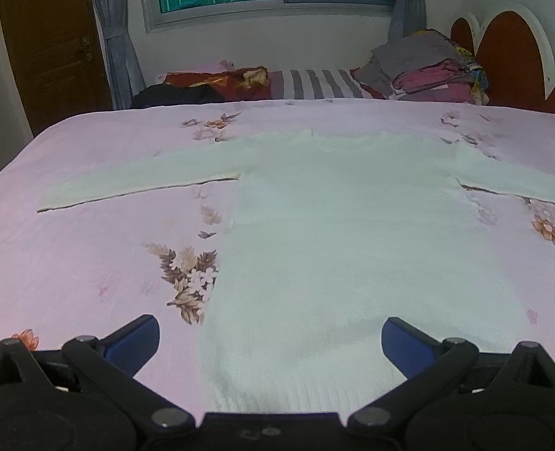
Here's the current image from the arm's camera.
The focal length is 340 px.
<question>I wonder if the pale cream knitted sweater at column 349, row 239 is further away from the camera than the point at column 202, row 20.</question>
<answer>nope</answer>
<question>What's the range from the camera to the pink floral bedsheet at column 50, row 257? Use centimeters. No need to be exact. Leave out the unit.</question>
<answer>42</answer>
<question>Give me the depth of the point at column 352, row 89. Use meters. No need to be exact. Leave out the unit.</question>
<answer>1.72</answer>
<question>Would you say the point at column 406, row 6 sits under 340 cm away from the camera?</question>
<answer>yep</answer>
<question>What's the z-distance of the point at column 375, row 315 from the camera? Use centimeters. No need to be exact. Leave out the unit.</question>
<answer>34</answer>
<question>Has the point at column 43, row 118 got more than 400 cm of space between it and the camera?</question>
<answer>nope</answer>
